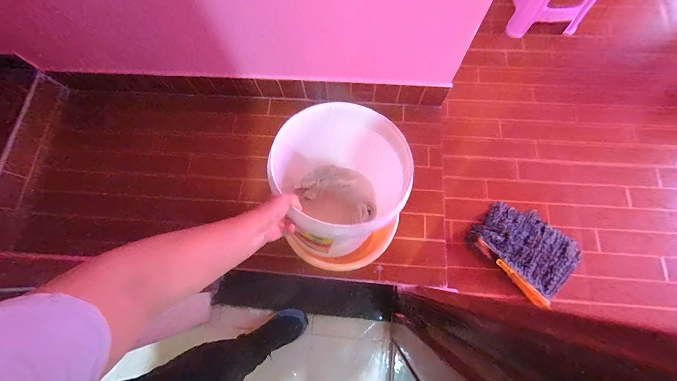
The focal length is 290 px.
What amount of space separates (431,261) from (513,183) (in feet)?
1.806

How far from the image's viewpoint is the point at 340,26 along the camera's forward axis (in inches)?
43.33

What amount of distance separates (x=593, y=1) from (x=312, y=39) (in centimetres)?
119.3

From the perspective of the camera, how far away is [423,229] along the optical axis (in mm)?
1149

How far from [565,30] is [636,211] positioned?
0.875m

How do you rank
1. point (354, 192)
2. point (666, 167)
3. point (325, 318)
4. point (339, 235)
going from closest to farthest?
1. point (339, 235)
2. point (354, 192)
3. point (325, 318)
4. point (666, 167)

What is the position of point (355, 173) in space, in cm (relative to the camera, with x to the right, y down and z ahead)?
(4.8, -4.8, 81.5)

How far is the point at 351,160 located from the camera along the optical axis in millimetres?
802

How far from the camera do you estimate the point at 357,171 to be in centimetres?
81.9

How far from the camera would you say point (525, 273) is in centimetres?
117.9

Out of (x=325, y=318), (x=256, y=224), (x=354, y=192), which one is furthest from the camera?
(x=325, y=318)

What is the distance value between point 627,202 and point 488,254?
0.641 m

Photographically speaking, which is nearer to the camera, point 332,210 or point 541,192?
point 332,210

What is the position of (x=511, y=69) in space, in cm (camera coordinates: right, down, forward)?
(84.9, -59.3, 141.4)

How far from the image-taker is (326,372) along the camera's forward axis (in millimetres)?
883

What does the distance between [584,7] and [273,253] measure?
64.62 inches

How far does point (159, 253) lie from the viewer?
29.6 centimetres

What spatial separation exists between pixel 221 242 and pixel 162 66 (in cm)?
113.2

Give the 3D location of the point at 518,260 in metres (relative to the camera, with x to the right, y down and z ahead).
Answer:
(0.734, 0.287, 1.180)

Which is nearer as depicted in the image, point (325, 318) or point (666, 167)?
point (325, 318)

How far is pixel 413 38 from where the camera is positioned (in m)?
1.081

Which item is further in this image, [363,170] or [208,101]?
[208,101]

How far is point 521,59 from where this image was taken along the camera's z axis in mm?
1401
